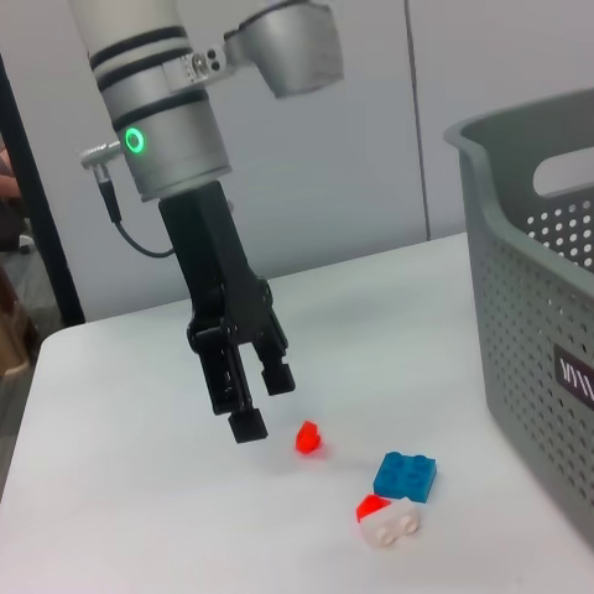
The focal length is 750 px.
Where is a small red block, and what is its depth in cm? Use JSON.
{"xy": [309, 439], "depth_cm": 50.7}
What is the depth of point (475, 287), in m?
0.449
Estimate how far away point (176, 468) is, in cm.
52.4
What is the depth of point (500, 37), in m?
0.738
